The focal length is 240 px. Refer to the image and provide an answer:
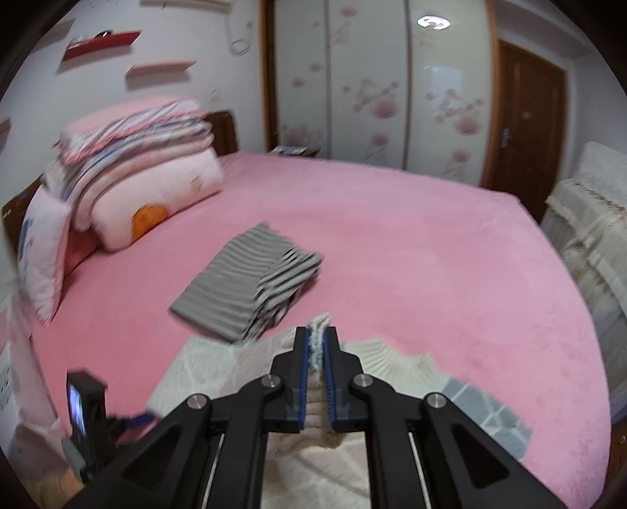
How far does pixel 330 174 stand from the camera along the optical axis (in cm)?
124.3

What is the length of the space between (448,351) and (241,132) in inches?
90.54

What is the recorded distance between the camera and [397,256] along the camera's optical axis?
0.594 m

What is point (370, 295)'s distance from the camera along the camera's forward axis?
485 mm

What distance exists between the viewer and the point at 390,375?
328mm

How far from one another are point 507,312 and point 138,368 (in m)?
0.771

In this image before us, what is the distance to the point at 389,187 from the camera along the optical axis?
1.059 m

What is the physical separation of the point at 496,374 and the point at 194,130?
1.206 m

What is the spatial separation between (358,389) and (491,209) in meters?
1.206

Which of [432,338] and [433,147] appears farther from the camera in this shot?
[433,147]

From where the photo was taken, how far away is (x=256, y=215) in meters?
0.823

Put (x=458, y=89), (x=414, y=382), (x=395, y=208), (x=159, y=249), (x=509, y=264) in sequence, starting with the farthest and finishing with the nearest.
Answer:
(x=458, y=89)
(x=395, y=208)
(x=159, y=249)
(x=509, y=264)
(x=414, y=382)

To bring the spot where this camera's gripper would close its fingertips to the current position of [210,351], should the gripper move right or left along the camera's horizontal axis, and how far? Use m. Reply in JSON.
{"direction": "left", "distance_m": 0.173}

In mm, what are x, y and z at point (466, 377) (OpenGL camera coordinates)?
(251, -177, -310)

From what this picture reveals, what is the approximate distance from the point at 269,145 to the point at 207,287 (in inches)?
91.55

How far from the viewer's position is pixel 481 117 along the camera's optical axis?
1.293 m

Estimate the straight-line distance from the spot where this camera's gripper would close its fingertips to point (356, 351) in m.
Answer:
0.257

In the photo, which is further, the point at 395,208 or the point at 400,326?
the point at 395,208

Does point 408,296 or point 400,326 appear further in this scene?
point 408,296

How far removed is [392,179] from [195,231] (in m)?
0.994

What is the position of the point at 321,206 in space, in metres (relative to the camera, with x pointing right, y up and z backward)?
(0.024, 0.236, -0.870)

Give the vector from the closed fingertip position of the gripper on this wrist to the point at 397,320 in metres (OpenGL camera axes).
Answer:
(0.153, -0.056, -0.297)

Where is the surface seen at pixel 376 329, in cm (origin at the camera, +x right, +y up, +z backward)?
(11.1, -10.5, -41.2)

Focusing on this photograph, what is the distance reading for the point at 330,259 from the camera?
59.2 cm

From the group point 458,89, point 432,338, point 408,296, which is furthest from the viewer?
point 458,89

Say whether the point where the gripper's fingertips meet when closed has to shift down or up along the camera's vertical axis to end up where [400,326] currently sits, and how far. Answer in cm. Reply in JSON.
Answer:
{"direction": "down", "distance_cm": 6.6}

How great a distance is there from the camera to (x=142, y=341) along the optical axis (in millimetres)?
383
